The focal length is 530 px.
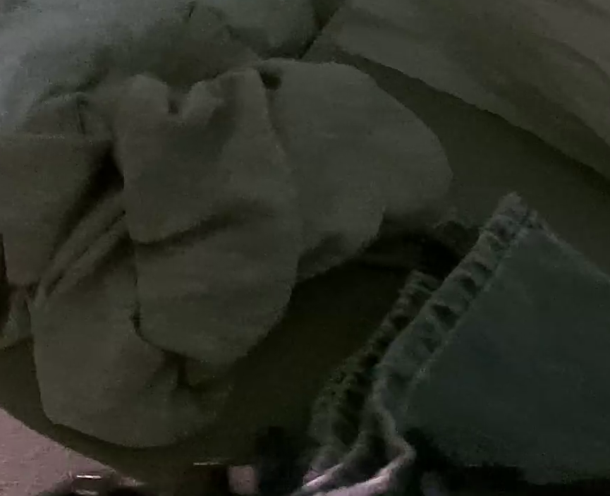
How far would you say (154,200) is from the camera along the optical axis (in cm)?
16.2

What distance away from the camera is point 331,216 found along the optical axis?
180 mm

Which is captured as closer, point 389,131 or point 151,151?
point 151,151

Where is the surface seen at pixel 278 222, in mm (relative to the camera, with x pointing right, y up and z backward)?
(-8, 8, -165)

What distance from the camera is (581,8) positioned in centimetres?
30.5

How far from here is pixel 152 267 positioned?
0.161 meters

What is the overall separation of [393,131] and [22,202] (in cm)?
14.6

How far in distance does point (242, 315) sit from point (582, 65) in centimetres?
30.9

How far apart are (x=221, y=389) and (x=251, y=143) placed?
80 millimetres

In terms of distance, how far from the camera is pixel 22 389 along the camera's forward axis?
0.161 metres

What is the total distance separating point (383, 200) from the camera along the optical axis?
20.3 centimetres

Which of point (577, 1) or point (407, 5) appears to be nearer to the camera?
point (577, 1)

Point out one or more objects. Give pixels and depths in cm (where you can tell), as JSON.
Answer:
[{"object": "crumpled grey-beige garment", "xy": [178, 227], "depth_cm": 16.2}, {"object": "dark blue denim garment", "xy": [573, 368]}]

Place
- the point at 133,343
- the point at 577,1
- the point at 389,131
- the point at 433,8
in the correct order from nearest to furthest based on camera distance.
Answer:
the point at 133,343 < the point at 389,131 < the point at 577,1 < the point at 433,8

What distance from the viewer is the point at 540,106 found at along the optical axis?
372 millimetres

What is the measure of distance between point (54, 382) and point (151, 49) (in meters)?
0.176

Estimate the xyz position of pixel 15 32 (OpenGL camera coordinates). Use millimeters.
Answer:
(-146, 112, -224)

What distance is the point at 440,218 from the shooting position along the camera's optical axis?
23.4cm
